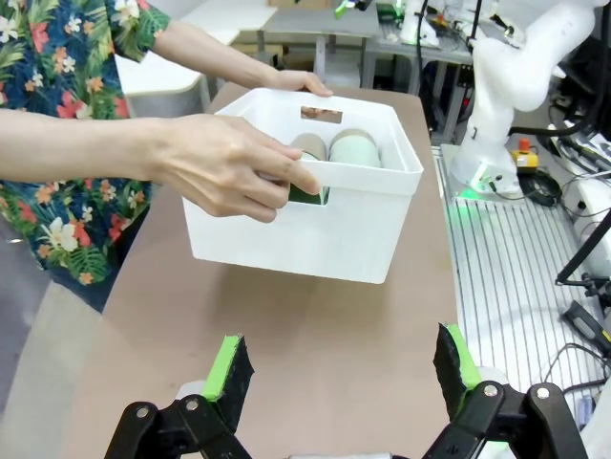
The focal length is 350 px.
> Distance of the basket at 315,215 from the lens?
Roughly 38.3 cm.
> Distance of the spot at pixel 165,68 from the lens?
Roughly 113.6 cm.
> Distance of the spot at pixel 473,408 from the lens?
Roughly 8.0 cm.
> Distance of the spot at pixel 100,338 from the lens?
Roughly 49.6 cm.
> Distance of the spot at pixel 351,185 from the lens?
Roughly 34.6 cm.
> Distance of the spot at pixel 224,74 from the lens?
Roughly 57.8 cm.
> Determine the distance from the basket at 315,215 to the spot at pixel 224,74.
37.3 cm
